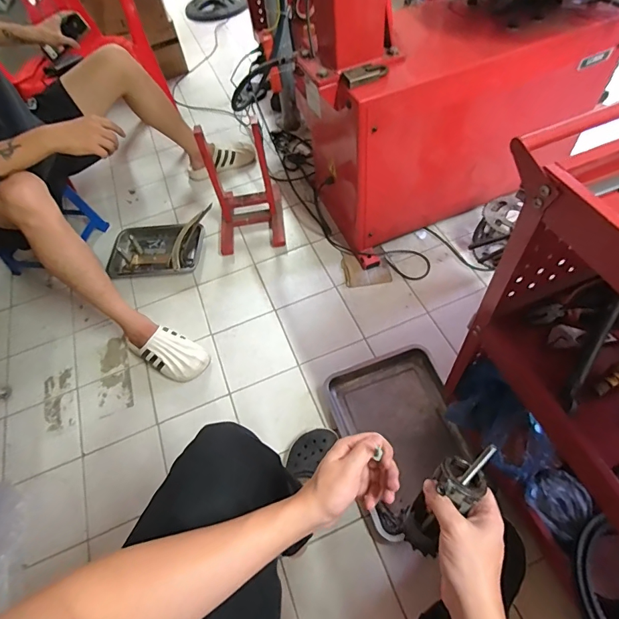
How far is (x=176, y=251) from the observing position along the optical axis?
1.289m

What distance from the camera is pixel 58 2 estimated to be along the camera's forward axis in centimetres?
136.6

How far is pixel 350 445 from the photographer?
44.3cm

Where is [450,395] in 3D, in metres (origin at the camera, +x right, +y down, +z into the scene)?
(0.303, 0.183, 0.865)

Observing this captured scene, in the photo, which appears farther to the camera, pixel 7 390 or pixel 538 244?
pixel 7 390

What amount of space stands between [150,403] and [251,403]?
26.9 centimetres

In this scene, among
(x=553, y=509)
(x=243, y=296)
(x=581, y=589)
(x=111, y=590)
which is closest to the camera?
(x=111, y=590)

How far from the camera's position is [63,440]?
3.308ft

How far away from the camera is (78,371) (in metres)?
1.119

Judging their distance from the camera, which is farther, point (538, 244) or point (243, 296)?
point (243, 296)

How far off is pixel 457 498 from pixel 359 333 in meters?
0.717

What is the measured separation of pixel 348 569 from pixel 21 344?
1070 millimetres

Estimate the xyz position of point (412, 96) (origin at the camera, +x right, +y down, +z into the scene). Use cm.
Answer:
(28.8, -59.5, 109.8)

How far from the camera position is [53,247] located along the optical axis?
33.24 inches

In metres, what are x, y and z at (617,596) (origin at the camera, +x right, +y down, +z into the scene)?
(0.519, 0.482, 0.685)

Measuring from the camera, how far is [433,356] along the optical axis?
3.333ft

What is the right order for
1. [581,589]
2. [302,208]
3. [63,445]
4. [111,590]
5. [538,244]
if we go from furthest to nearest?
1. [302,208]
2. [63,445]
3. [581,589]
4. [538,244]
5. [111,590]

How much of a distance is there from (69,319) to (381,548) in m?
1.058

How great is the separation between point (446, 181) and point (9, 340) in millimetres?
1391

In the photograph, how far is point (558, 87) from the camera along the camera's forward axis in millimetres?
984

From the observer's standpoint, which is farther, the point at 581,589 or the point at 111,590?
the point at 581,589

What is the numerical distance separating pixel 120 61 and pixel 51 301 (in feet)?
2.450

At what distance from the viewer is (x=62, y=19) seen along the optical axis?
1137 millimetres
